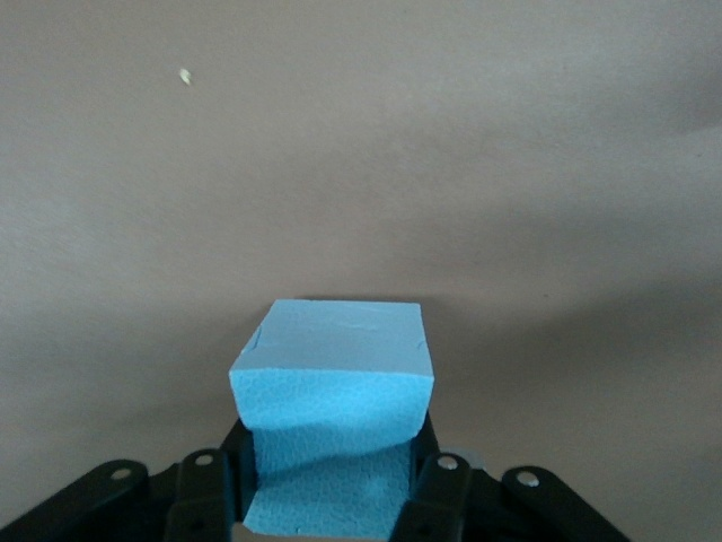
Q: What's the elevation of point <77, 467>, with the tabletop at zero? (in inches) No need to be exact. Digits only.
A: 0
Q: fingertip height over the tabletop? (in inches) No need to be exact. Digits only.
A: 1
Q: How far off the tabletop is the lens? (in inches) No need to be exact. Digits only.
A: 7
